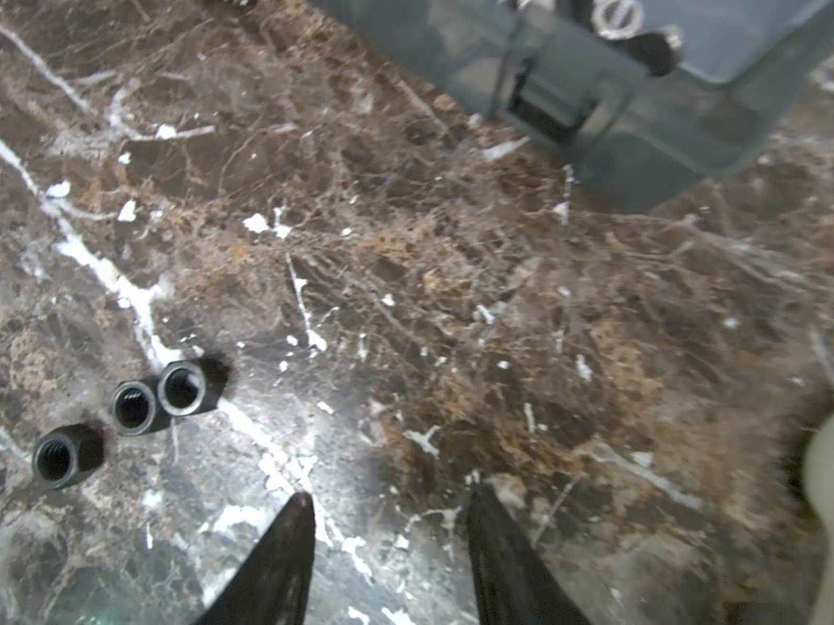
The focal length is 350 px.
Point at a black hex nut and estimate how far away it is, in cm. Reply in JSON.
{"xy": [67, 457], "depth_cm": 14.9}
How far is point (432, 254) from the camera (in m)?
0.147
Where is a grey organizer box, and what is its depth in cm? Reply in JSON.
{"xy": [654, 87], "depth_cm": 9.5}
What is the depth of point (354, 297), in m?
0.148
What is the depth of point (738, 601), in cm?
12.2
